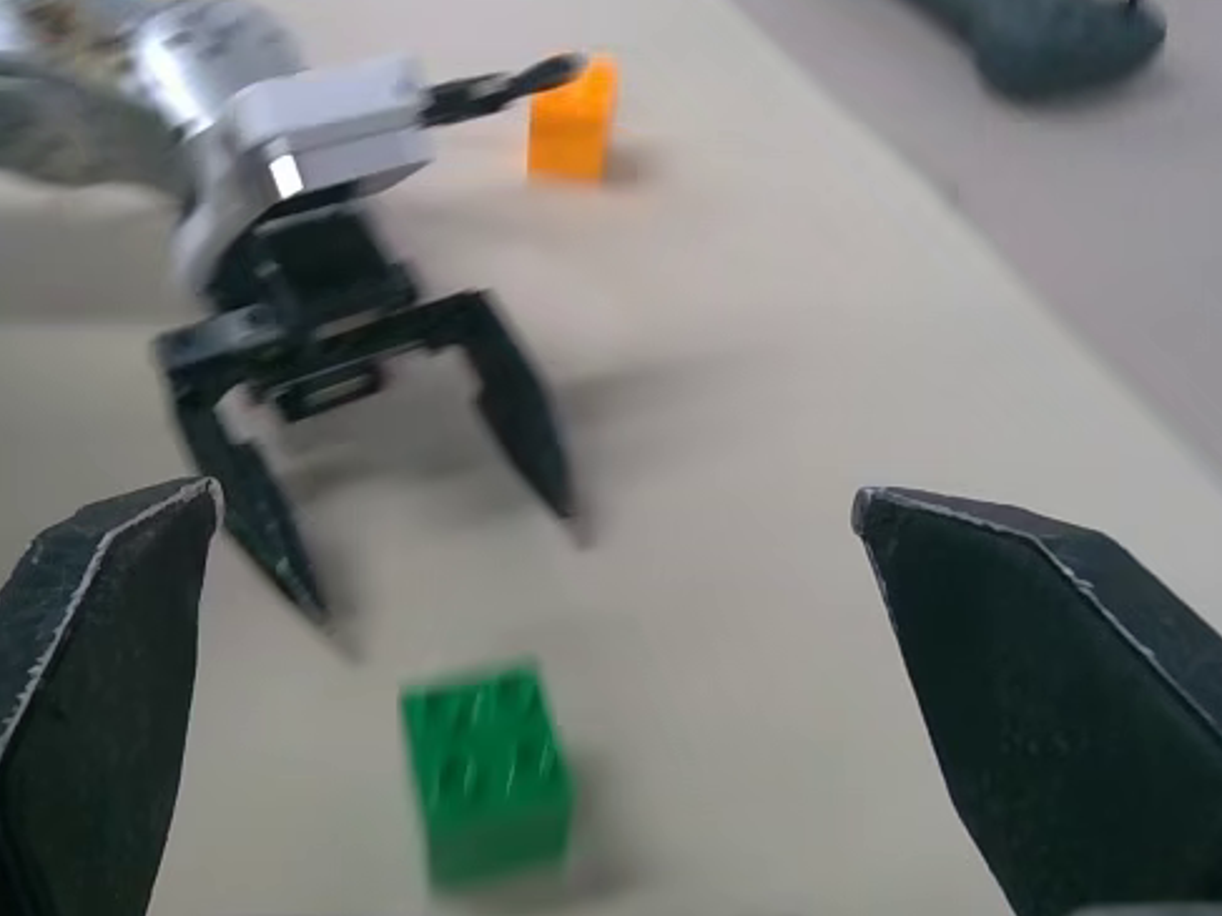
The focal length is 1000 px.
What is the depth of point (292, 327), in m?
0.258
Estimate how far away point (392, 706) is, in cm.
24.0
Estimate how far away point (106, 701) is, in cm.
7.1
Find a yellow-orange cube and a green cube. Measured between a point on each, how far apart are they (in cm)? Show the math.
Yellow-orange cube: at (568, 139), depth ≈ 38.8 cm
Green cube: at (490, 769), depth ≈ 19.3 cm
Gap across the image ≈ 17.8 cm
Depth gap = 38.8 - 19.3 = 19.5 cm
Distance = √(gap across the image² + depth gap²) = √(17.8² + 19.5²) = 26.4 cm
